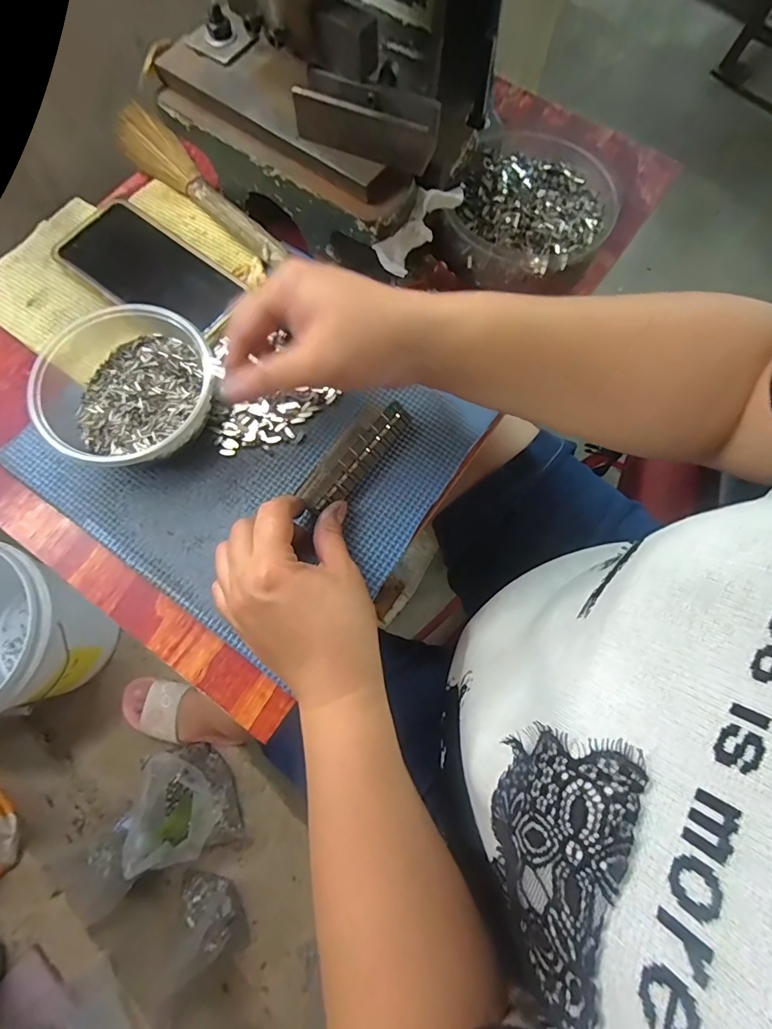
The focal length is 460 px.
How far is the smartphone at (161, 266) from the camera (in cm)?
36.9
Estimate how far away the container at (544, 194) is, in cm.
37.9
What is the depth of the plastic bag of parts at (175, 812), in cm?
78.0
